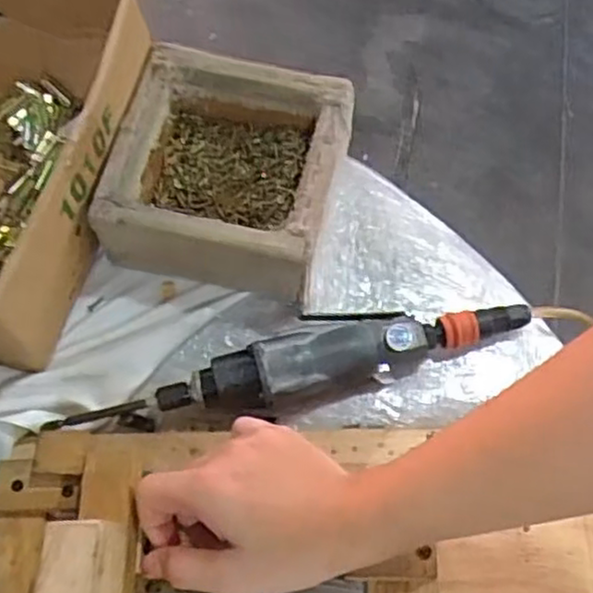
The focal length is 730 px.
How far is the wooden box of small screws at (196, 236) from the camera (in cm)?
58.0
